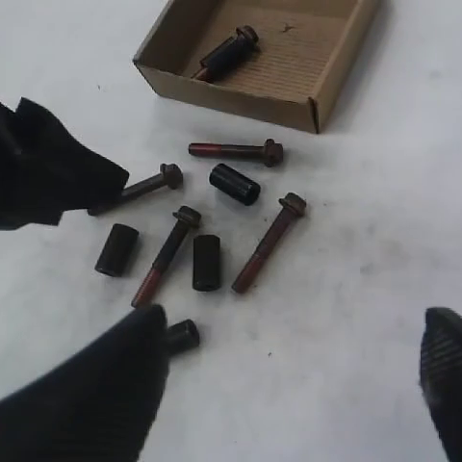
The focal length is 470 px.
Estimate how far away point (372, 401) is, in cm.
26.1
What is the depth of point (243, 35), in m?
0.382
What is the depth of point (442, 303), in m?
0.278
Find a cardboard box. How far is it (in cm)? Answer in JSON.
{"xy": [230, 97], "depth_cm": 34.7}
